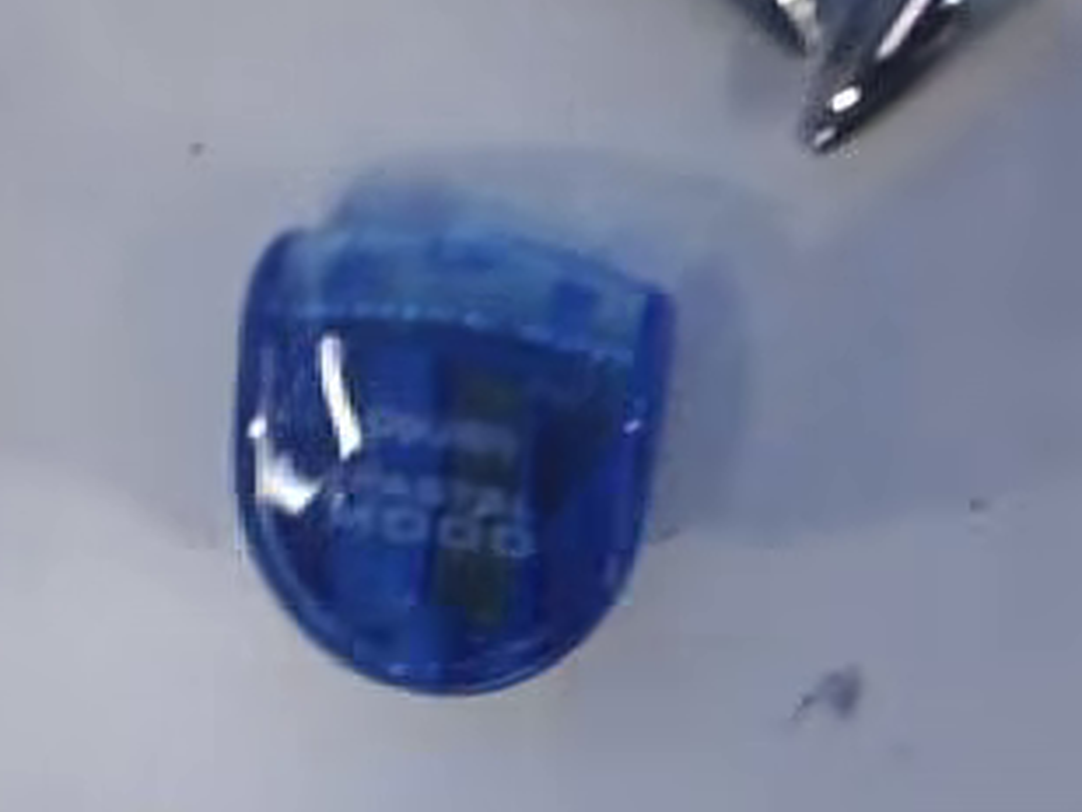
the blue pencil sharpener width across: 36mm
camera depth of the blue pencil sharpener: 142mm
